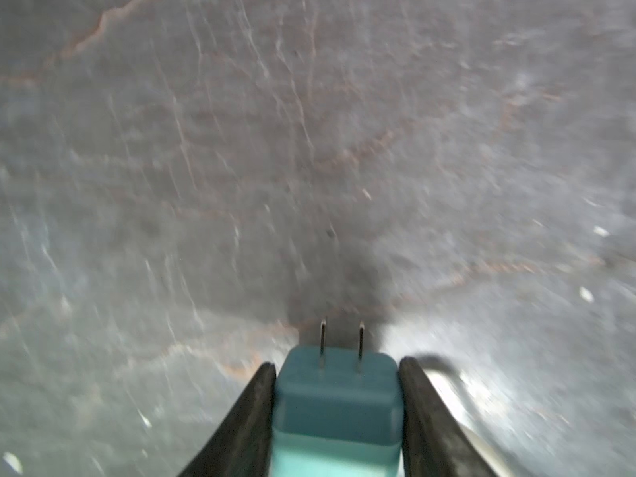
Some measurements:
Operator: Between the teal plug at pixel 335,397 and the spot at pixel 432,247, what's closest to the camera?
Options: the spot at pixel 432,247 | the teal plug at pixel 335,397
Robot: the teal plug at pixel 335,397
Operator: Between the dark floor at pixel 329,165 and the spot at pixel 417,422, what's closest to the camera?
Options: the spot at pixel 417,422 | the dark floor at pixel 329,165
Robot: the spot at pixel 417,422
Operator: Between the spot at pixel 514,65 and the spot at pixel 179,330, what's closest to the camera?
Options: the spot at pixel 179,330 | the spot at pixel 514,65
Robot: the spot at pixel 514,65
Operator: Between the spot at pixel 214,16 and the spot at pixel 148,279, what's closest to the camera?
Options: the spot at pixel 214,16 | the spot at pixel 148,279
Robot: the spot at pixel 214,16
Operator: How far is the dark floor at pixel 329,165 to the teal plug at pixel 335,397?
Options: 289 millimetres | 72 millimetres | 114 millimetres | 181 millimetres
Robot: 72 millimetres
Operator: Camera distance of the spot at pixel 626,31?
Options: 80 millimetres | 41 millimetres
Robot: 80 millimetres
